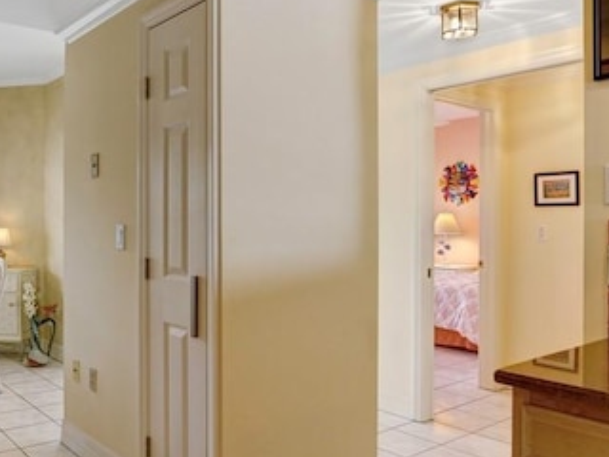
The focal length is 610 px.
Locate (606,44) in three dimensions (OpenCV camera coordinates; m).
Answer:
(0.88, -0.55, 2.04)

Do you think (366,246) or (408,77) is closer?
(366,246)

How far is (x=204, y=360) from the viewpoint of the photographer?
7.61ft

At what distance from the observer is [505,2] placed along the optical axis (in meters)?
3.32

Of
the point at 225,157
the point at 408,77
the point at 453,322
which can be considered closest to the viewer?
the point at 225,157

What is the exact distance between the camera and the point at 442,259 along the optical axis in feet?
26.7

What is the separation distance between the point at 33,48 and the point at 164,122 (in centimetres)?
265

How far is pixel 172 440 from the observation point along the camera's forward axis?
98.5 inches

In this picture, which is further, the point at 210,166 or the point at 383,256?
the point at 383,256

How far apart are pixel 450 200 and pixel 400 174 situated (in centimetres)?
401

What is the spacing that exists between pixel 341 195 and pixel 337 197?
3 centimetres

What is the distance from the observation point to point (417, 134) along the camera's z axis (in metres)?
4.19

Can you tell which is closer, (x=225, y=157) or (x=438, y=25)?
(x=225, y=157)

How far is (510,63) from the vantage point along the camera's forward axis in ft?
12.7

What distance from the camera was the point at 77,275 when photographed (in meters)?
3.25

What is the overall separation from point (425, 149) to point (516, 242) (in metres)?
1.27

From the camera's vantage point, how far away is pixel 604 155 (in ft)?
6.75

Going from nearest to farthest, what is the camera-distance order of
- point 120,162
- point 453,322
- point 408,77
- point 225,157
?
point 225,157 < point 120,162 < point 408,77 < point 453,322

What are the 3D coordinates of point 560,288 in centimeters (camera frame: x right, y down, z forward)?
(175, 42, 473)

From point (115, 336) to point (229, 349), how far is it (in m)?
0.89

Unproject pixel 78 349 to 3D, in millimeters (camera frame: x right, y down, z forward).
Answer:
(-1249, 673, 3229)

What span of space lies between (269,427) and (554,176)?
3.18 metres

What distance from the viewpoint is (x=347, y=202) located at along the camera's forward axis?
2758 millimetres
